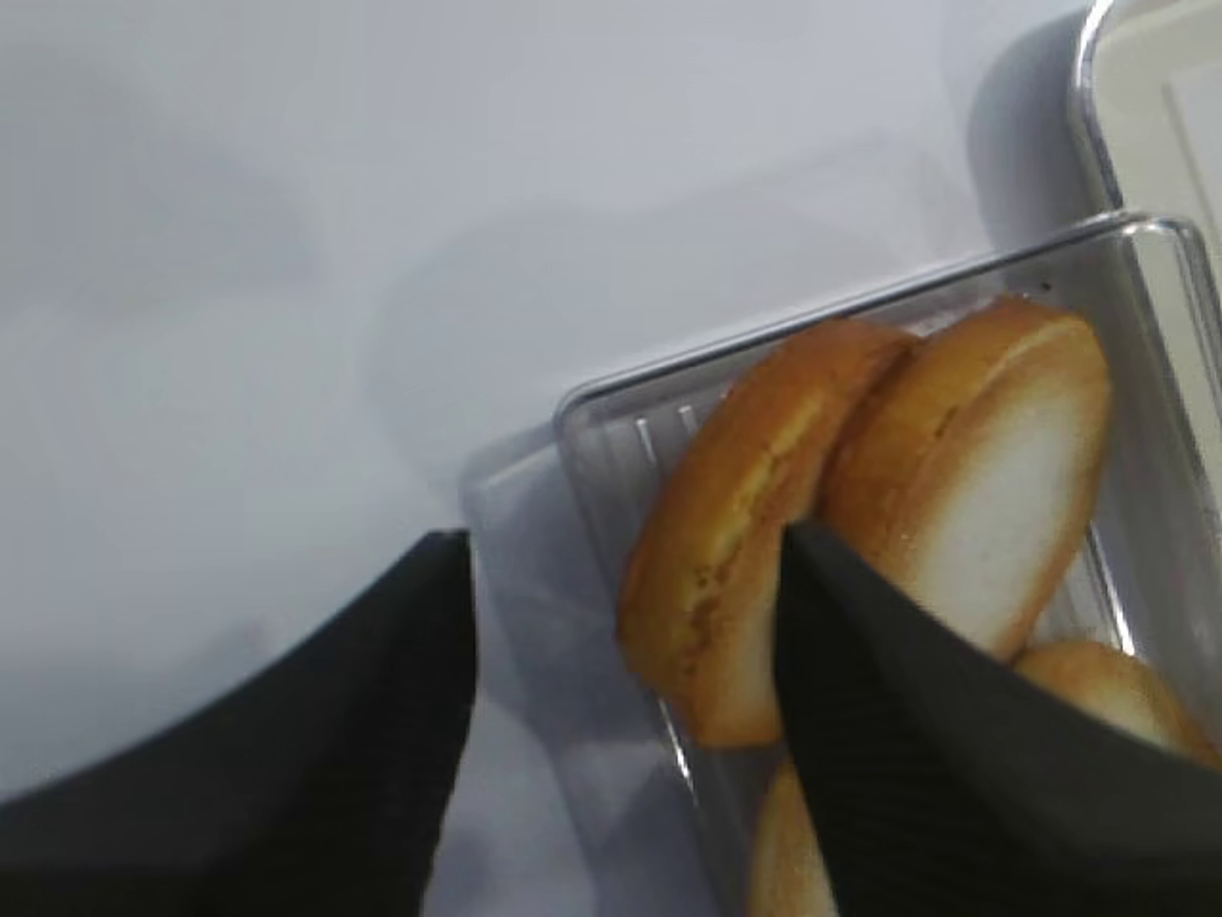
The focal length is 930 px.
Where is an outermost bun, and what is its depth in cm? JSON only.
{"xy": [697, 591], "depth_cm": 17.6}
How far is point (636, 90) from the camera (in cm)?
23.6
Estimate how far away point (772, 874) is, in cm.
20.2
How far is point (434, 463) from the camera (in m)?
0.252
